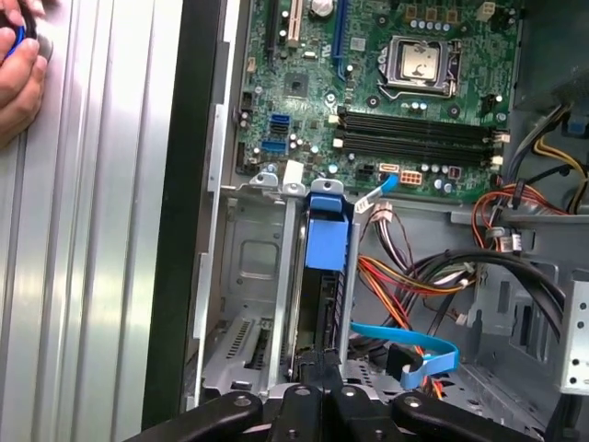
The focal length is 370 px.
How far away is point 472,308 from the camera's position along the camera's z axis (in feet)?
0.97

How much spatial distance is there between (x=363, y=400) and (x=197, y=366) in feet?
0.34

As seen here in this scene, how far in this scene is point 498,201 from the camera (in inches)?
12.84

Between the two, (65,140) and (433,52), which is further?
(65,140)

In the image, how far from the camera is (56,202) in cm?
35.6

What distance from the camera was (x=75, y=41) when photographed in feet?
1.16

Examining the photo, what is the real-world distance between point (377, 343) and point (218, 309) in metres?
0.14

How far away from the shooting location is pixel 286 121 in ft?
1.08

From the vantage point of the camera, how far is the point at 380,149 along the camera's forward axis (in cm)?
33.0

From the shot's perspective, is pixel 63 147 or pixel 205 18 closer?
pixel 205 18

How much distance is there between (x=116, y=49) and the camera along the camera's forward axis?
0.35 m

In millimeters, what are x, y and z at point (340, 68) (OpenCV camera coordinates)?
(43, -144, 334)

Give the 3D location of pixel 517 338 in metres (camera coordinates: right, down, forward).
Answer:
(0.216, 0.109, 0.349)

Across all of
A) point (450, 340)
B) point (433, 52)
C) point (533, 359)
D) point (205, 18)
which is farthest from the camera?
point (450, 340)

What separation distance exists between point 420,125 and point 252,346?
0.24 meters

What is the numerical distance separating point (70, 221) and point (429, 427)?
367 millimetres

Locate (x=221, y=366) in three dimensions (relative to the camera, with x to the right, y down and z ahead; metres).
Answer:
(-0.046, 0.089, 0.230)

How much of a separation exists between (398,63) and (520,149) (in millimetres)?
135

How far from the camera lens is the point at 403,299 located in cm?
29.2

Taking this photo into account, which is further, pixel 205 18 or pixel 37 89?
pixel 37 89

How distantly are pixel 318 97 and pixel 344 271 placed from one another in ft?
0.63

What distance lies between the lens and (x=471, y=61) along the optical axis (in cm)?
33.3

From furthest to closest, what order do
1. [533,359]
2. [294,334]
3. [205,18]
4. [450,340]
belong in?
[450,340]
[533,359]
[294,334]
[205,18]
